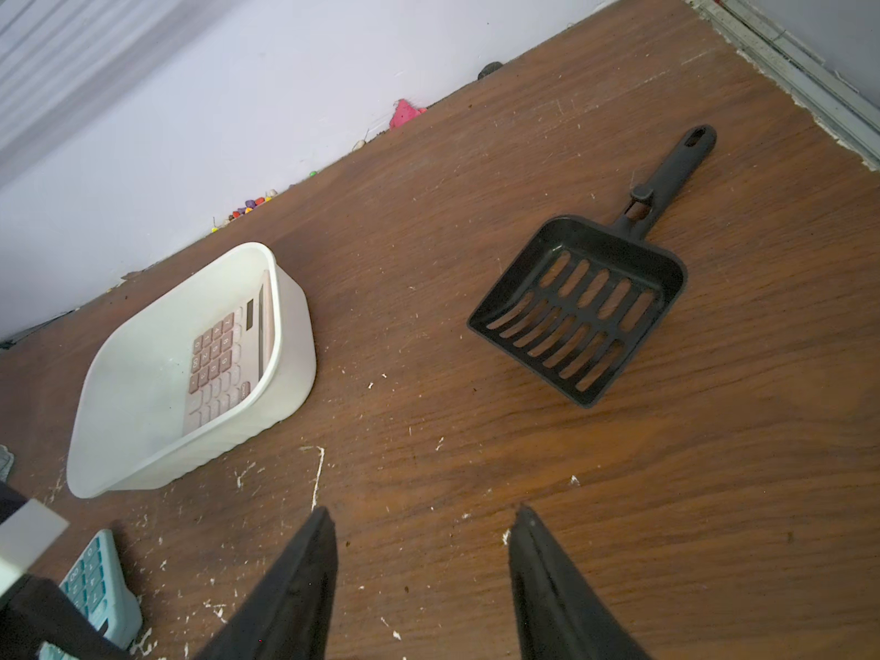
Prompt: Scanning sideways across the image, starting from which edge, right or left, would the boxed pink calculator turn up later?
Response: right

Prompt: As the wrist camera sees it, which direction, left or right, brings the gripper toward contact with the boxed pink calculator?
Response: left

